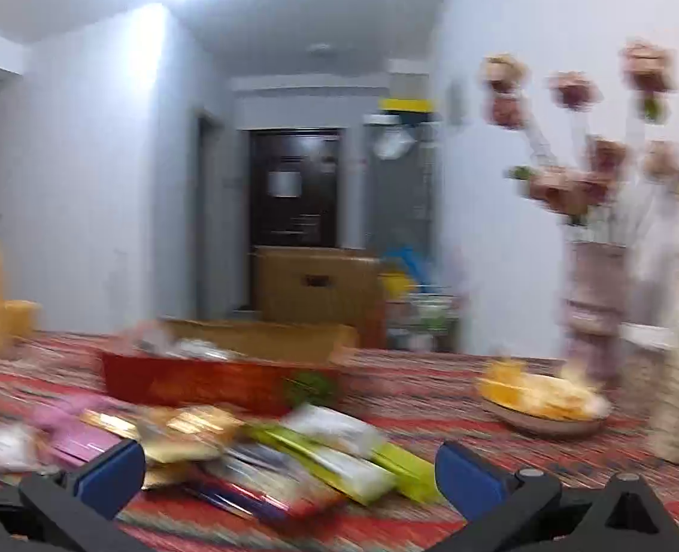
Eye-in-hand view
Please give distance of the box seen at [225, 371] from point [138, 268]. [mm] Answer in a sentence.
Going straight from the box seen at [225, 371] to point [138, 268] covers 2718 mm.
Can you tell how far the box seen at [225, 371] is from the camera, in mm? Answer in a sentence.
The distance from the camera to the box seen at [225, 371] comes out to 512 mm.
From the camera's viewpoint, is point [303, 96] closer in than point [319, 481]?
Nope
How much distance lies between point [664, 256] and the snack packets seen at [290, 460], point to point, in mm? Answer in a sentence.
Point [664, 256] and the snack packets seen at [290, 460] sit about 681 mm from each other.
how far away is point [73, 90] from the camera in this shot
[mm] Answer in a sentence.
Point [73, 90] sits 2789 mm from the camera.
